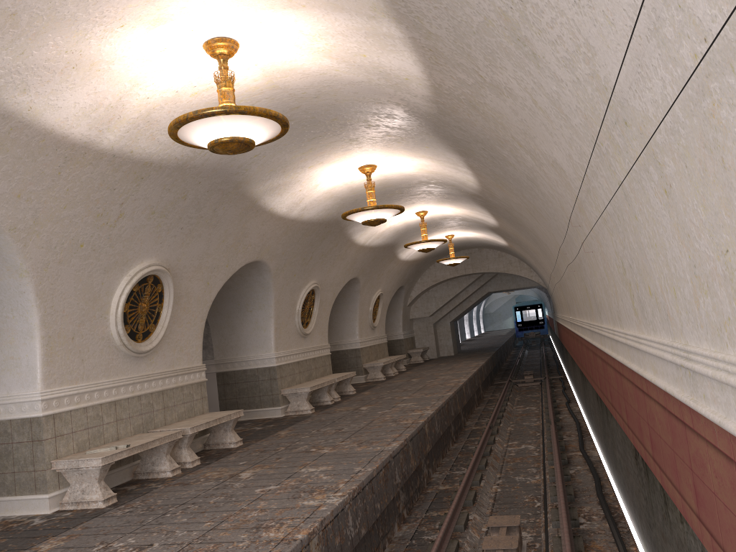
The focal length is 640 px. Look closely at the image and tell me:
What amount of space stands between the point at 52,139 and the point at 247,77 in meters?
1.85

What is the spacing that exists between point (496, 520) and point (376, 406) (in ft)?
16.9

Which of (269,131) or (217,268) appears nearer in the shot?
(269,131)

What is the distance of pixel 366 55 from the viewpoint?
5479mm

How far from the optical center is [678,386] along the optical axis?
2.87 metres

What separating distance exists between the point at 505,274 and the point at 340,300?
33.7 feet

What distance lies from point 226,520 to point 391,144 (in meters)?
5.41

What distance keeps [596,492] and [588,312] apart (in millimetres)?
2604

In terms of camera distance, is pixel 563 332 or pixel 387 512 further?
pixel 563 332

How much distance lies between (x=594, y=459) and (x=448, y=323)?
16355mm

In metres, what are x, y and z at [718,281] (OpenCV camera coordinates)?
(1.08, 0.02, 1.97)

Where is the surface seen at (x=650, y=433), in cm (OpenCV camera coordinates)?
(180, 101, 407)

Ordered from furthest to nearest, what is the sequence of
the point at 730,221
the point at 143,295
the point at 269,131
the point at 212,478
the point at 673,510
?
the point at 143,295
the point at 212,478
the point at 269,131
the point at 673,510
the point at 730,221

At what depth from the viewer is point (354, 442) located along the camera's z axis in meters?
8.43

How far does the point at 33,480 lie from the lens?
649 cm

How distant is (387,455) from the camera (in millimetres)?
7307

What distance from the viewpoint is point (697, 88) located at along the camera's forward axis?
160cm

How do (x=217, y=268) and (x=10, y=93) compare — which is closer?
(x=10, y=93)

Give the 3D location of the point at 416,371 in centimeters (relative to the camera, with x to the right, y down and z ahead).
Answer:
(149, 295, 1960)

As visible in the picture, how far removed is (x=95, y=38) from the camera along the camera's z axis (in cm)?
489

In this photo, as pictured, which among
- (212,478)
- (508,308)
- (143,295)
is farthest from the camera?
(508,308)

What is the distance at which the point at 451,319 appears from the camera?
26465 mm

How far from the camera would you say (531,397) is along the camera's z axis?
1928 centimetres
